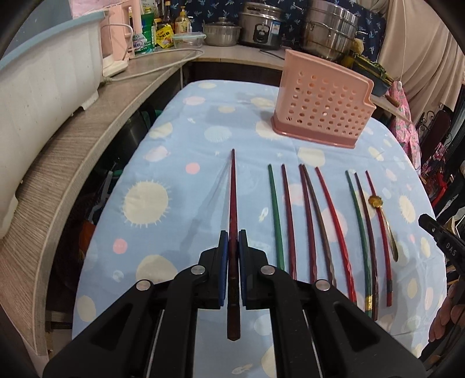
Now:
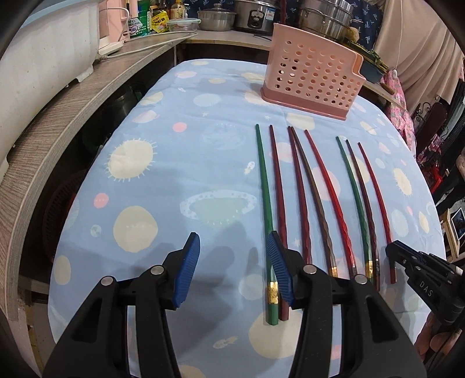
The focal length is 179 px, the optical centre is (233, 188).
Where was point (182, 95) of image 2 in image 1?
[192, 128]
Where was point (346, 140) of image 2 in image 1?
[355, 173]
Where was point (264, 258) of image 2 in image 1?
hidden
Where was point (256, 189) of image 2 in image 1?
[269, 237]
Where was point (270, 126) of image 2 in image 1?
[282, 165]
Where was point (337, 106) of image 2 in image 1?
[347, 136]
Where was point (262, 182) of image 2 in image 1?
[275, 230]
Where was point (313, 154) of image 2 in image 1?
[323, 194]
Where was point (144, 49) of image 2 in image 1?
[151, 72]
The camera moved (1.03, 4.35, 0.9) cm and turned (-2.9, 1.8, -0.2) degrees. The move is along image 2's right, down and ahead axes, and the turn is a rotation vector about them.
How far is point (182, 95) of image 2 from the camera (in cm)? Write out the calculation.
Same point in image 1: (192, 128)
Lens distortion: too large to triangulate
Depth ≈ 27.4 cm
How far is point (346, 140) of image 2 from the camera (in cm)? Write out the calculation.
Same point in image 1: (355, 173)
Lens distortion: too large to triangulate
Depth ≈ 25.6 cm
